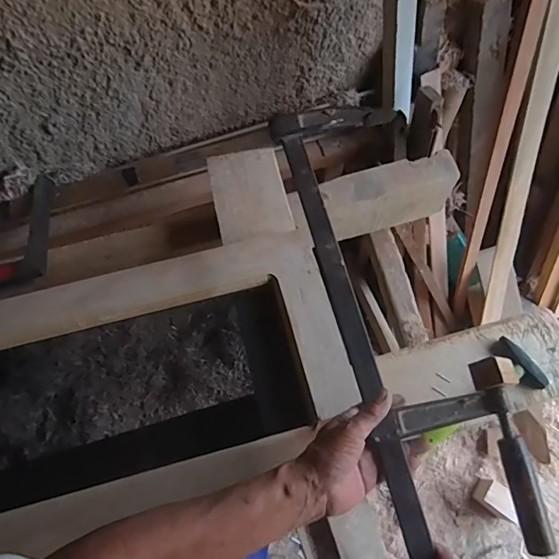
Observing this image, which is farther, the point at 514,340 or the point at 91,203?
the point at 91,203

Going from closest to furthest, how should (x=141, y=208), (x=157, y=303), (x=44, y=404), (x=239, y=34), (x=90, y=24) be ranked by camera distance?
(x=157, y=303) → (x=90, y=24) → (x=239, y=34) → (x=141, y=208) → (x=44, y=404)

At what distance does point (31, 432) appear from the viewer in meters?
1.13

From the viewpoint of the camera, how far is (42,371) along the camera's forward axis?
1114 mm

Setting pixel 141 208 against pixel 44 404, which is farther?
pixel 44 404

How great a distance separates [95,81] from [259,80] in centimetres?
31.1

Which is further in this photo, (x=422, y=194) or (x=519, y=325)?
(x=422, y=194)

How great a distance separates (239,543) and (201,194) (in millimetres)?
688

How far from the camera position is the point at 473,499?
1208 mm

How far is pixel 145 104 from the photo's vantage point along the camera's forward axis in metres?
0.89

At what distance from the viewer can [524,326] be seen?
706mm

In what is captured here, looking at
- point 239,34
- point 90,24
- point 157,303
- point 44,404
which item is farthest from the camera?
point 44,404

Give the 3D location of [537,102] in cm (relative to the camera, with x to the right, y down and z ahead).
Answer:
(40.9, -27.6, 72.9)

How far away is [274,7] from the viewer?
81.4 centimetres

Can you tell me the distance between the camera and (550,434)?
126.8cm

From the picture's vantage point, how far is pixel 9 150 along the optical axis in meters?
0.88

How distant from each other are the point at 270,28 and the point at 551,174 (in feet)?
2.60

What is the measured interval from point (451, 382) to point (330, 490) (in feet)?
1.09

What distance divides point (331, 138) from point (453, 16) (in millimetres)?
327

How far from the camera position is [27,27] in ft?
2.33

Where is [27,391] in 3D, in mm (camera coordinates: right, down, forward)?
(-621, 281, 1118)

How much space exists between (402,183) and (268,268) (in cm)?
31.7

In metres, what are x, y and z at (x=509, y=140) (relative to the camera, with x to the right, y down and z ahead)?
(0.422, -0.250, 0.839)
